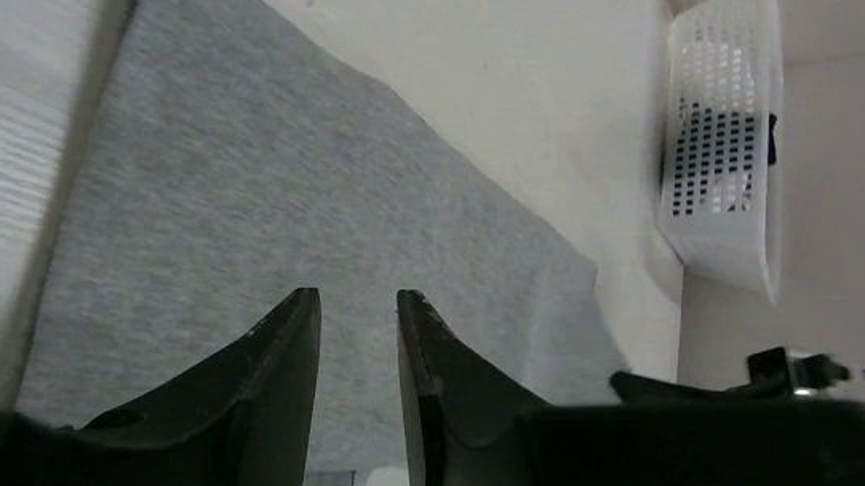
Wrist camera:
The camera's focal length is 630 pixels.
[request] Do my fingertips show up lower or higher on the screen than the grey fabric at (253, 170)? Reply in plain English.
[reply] In the photo, the fingertips appear lower than the grey fabric at (253, 170).
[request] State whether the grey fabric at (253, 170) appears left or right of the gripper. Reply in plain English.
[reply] It's left for the grey fabric at (253, 170).
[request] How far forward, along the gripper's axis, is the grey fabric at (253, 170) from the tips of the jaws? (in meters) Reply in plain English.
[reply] Around 0.078 m forward.
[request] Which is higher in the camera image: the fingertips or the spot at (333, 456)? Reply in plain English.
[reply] In the camera image, the fingertips appear higher than the spot at (333, 456).
